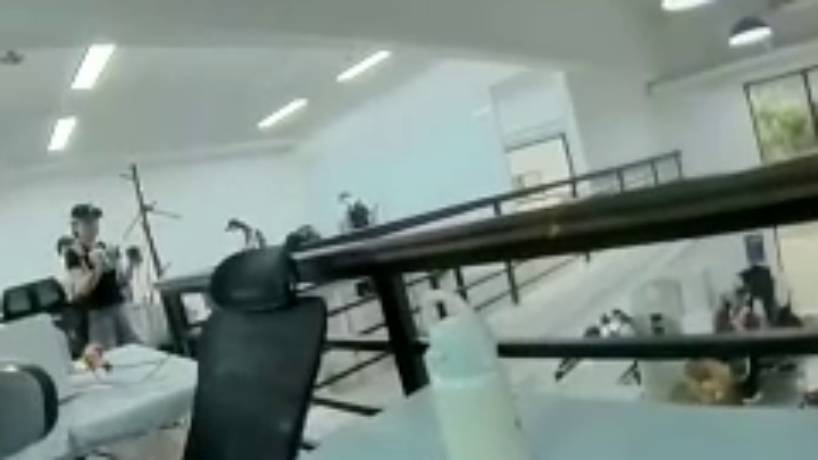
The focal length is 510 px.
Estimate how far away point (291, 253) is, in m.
1.07
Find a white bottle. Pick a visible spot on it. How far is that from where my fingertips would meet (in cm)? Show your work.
Where the fingertips would meet: pixel (406, 450), depth: about 10.7 cm
White bottle: pixel (472, 400), depth: about 49.1 cm
Forward = object depth - fingertip depth = 49.1 - 10.7 = 38.4 cm
Right of the fingertips: about 4.1 cm
Down from the fingertips: about 13.7 cm
Straight-line distance = sqrt(forward^2 + right^2 + down^2) = sqrt(38.4^2 + 4.1^2 + 13.7^2) = 41.0 cm
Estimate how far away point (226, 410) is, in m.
1.06
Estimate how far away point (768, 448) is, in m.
0.43
